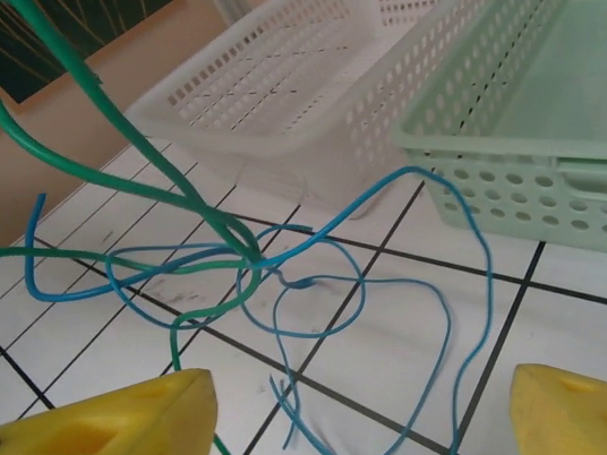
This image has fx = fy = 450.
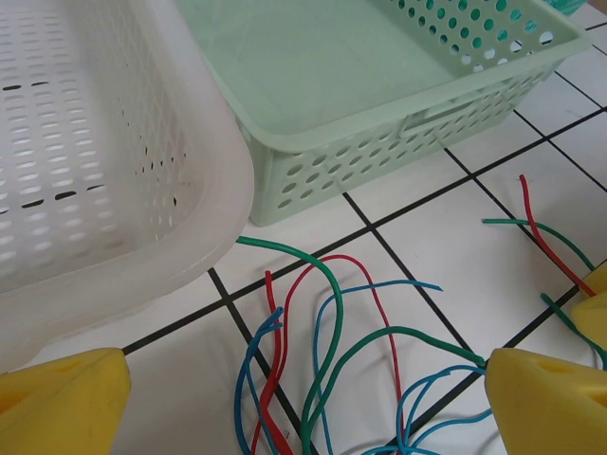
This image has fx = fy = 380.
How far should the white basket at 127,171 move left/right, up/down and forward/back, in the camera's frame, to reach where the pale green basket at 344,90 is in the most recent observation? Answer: Right: 13.8 cm, then up: 7.7 cm, then forward: 8.0 cm.
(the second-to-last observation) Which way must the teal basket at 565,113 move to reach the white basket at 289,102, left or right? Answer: Left.
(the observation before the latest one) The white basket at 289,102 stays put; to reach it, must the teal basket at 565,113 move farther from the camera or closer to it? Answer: Farther.
